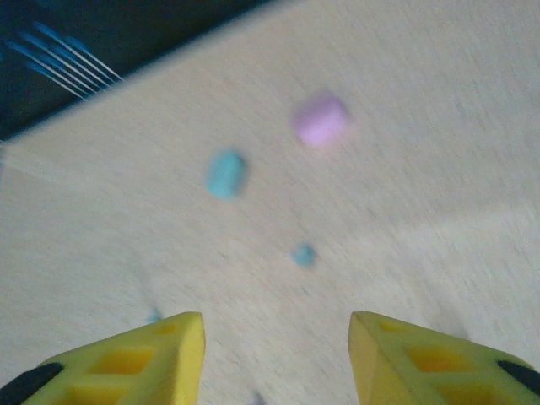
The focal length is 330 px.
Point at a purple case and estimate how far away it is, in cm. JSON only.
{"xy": [321, 120], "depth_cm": 35.6}
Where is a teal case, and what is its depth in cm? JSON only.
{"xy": [226, 174], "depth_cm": 39.4}
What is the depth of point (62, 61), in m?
0.59
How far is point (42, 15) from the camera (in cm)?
50.9
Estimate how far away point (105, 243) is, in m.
0.49
